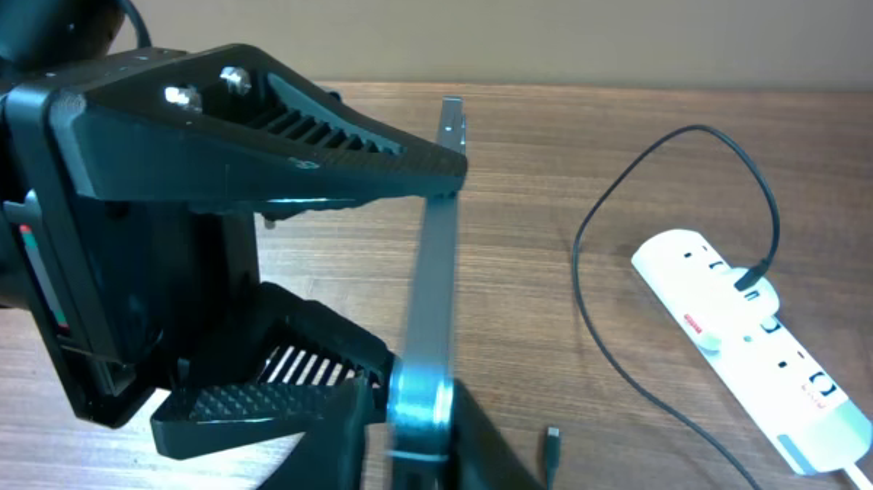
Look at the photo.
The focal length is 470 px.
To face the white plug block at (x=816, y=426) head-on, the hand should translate 303 millimetres to the right and 205 millimetres down.
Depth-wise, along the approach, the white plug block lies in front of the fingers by 182 millimetres.
